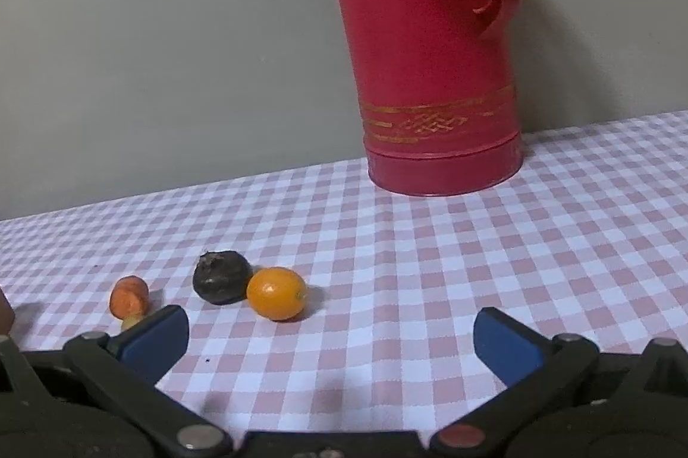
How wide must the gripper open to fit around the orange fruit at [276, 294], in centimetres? 3.7cm
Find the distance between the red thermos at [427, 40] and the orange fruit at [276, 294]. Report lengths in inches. 8.5in
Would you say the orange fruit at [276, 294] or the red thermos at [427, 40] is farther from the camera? the red thermos
